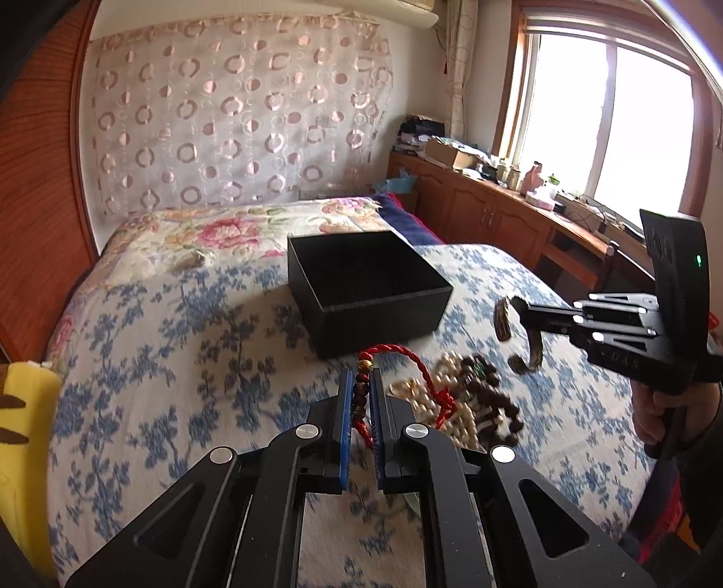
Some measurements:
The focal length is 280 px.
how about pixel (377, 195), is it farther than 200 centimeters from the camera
No.
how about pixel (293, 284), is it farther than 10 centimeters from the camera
Yes.
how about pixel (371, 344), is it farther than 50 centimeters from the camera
No.
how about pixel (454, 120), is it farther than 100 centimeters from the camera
Yes.
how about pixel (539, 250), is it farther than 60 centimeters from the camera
Yes.
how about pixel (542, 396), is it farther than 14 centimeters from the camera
Yes.
